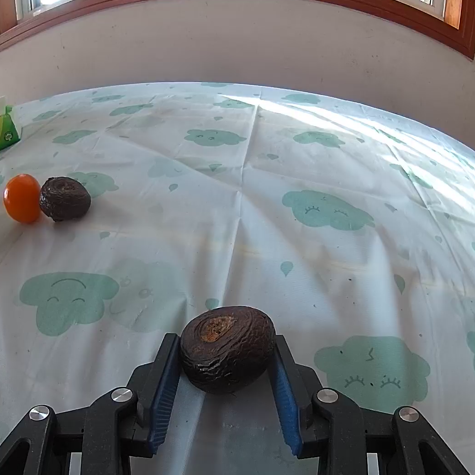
> To put a marker next to the orange tomato @ (22, 191) on the side farthest from the wrinkled dark fruit @ (227, 346), should it go on the right or left of the orange tomato @ (22, 191) in the photo?
[a] left [b] right
[a] left
> If the two were slid sideways, each keeping its distance from the camera, until they overlapped in the picture, which of the orange tomato @ (22, 191) or the wrinkled dark fruit @ (227, 346) would be on top?
[a] the wrinkled dark fruit [b] the orange tomato
[a] the wrinkled dark fruit
> If the orange tomato @ (22, 191) were pushed directly away from the centre of the photo, which way would it move in the image, left or right?
[a] left [b] right
[a] left
